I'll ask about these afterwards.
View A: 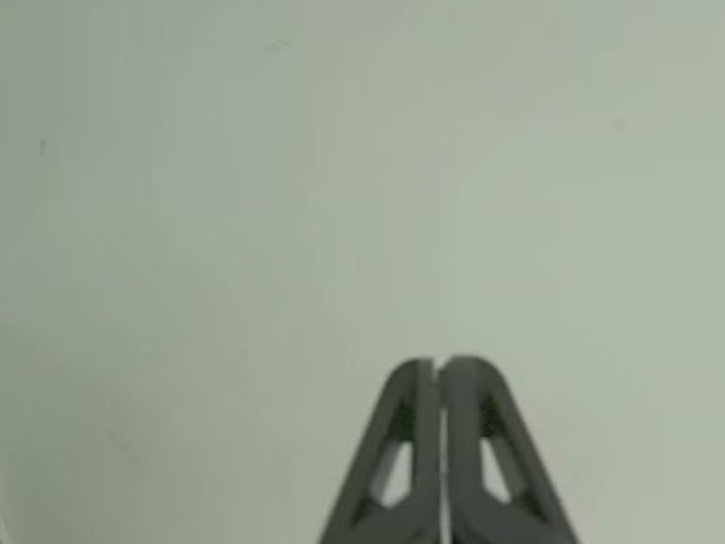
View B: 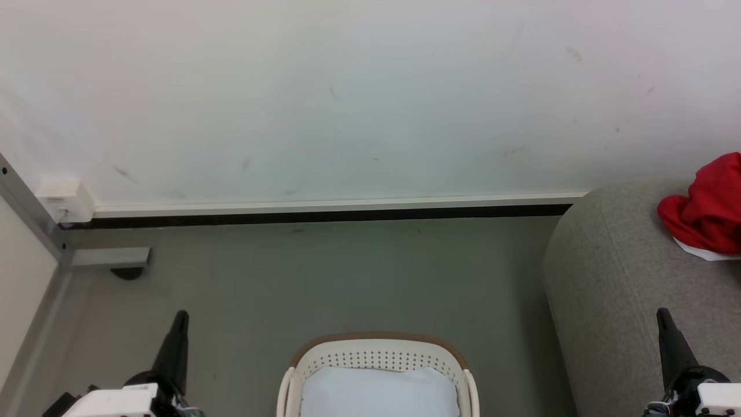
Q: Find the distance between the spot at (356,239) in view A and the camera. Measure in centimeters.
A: Close to 70.2 centimetres.
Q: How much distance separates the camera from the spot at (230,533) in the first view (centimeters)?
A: 86.8 centimetres.
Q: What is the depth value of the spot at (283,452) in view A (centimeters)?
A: It's about 81.3 centimetres away.
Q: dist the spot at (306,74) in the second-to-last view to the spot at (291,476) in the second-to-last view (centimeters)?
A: 37.4 centimetres
